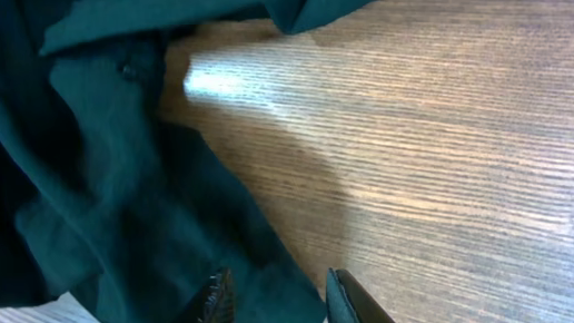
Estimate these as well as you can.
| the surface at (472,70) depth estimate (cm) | 17.7 |
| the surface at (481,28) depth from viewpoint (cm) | 17.5 |
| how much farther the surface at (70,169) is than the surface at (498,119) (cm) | 4.9 |
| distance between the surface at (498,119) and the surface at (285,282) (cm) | 13.7 |
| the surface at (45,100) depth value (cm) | 23.3 |
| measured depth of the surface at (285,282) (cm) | 19.7 |
